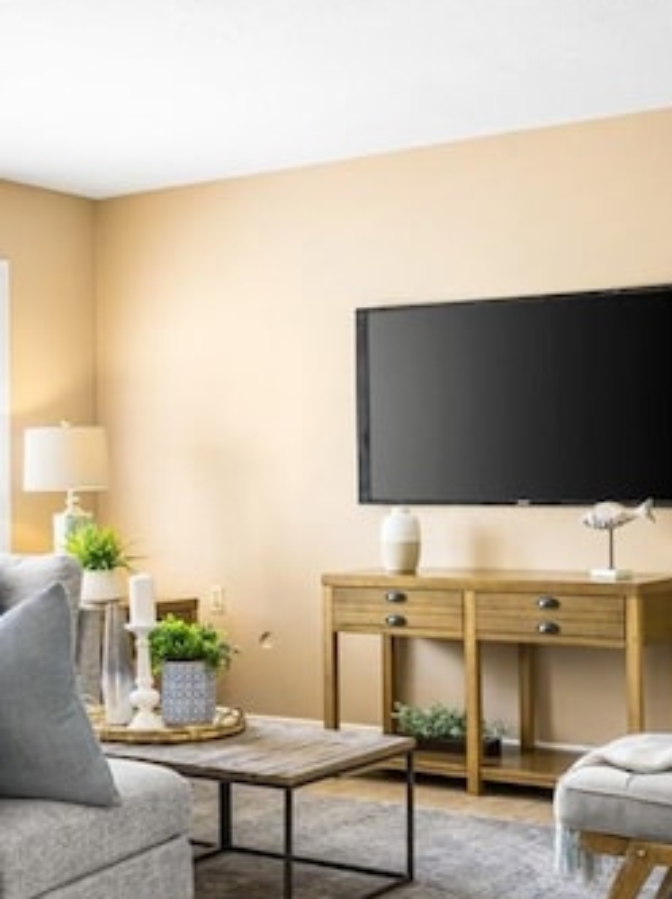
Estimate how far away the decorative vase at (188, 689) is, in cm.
423.0
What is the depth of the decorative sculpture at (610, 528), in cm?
544.5
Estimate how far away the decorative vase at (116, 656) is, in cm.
420.7
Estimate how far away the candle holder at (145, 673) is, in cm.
423.8
